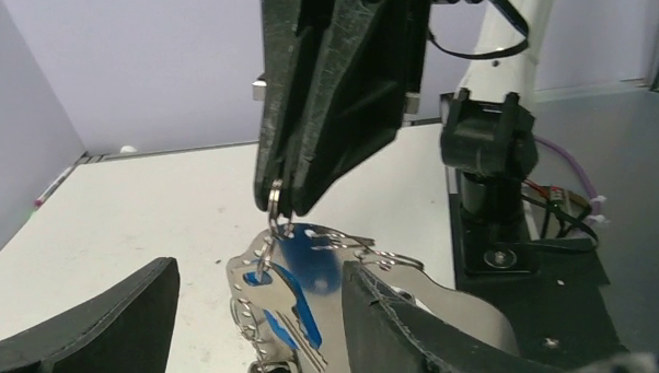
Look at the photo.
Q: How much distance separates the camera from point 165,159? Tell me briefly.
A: About 867 mm.
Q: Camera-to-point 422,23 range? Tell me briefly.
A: Somewhere near 203 mm.
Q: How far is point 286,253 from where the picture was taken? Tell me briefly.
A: Looks like 164 mm.
